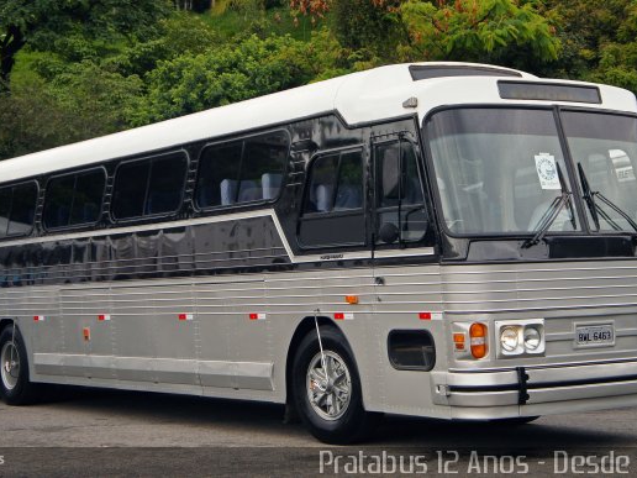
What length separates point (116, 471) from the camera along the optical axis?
10.3 meters

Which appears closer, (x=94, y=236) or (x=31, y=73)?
(x=94, y=236)

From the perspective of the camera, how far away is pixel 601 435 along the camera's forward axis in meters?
11.7

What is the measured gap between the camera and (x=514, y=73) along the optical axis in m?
11.6

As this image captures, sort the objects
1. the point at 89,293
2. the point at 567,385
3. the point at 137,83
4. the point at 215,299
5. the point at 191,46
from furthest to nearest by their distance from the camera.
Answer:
the point at 191,46 → the point at 137,83 → the point at 89,293 → the point at 215,299 → the point at 567,385

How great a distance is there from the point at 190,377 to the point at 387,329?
352cm

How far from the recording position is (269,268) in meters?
12.3

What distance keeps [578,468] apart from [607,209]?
2453mm

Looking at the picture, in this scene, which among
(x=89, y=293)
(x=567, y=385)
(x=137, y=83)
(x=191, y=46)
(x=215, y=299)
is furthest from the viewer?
(x=191, y=46)

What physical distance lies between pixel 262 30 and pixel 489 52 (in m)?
34.9

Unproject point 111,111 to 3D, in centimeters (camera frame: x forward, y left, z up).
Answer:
(3652, 601, 370)

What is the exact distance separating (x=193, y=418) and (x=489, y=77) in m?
5.87

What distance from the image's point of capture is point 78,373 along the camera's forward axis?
1593 cm

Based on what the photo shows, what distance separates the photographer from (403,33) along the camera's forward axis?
29.7 meters

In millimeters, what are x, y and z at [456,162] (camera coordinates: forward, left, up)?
(10375, -1135, 631)

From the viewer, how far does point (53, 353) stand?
16523mm

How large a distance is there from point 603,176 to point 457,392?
2428 mm

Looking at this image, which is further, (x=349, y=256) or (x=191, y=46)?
(x=191, y=46)

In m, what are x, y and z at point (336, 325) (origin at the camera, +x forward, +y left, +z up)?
(11.50, -0.16, -0.79)

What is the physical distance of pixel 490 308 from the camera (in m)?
10.0

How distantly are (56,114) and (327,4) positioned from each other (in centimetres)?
833

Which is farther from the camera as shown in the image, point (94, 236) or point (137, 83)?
point (137, 83)

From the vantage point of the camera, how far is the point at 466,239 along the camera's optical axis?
10.1 metres
